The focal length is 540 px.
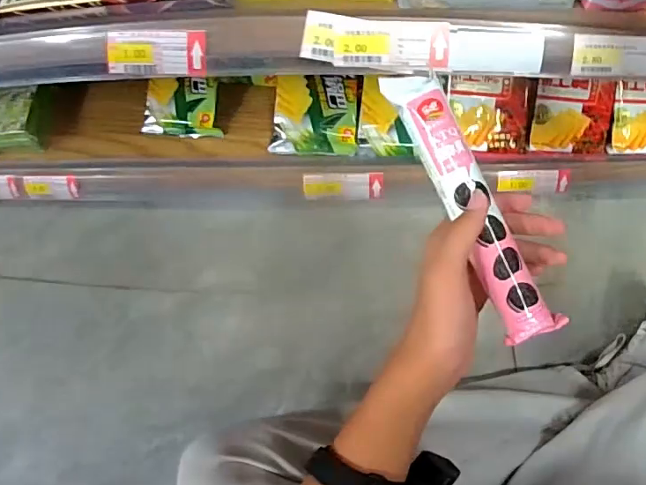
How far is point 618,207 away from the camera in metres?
0.714

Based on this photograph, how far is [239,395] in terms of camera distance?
63.5cm

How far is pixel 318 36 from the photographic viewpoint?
0.412 m

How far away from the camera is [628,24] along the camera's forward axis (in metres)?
0.399

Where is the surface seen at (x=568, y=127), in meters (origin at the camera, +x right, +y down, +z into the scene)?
(0.290, -0.136, 0.584)

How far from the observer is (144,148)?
0.650 metres

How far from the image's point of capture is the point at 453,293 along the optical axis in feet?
1.078

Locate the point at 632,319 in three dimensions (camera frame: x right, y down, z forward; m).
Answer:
(0.408, 0.118, 0.646)

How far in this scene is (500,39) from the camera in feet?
1.318

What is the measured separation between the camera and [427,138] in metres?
0.354

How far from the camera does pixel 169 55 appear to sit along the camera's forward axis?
1.391ft
